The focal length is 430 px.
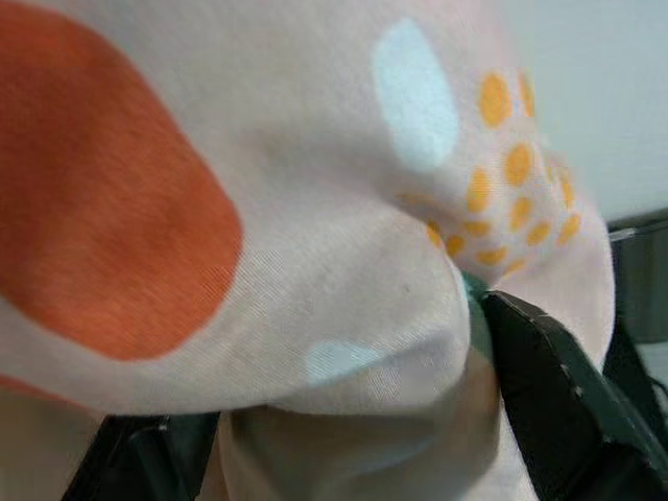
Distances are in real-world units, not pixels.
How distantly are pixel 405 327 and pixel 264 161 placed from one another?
0.03 metres

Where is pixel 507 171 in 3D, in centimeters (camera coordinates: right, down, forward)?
(3.0, -1.4, 7.5)

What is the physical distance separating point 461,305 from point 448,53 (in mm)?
43

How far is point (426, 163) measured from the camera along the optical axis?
6.3 cm

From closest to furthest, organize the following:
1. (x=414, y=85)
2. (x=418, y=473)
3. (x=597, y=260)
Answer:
(x=414, y=85)
(x=418, y=473)
(x=597, y=260)

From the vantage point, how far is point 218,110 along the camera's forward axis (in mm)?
60

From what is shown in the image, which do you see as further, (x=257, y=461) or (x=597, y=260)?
(x=597, y=260)

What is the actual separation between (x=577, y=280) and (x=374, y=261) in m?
0.08

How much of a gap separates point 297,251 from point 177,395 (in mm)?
27

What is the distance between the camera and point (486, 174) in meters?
0.07

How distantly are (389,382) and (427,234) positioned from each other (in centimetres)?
2.6

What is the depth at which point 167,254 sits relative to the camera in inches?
2.17

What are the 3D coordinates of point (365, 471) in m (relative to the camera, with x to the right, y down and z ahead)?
(0.006, 0.043, 0.083)

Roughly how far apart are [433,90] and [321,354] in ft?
0.14

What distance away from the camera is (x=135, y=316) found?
5.5 cm

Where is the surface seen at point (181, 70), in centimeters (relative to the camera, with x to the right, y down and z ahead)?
(-2.2, -2.5, 6.0)

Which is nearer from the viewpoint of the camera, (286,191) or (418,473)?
(286,191)

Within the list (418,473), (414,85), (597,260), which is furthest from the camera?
(597,260)

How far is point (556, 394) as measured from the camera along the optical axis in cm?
7.5

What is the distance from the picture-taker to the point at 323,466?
8.2 centimetres

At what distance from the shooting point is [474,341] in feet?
0.30

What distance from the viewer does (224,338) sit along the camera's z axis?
5.9 cm

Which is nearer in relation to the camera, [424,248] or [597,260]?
[424,248]
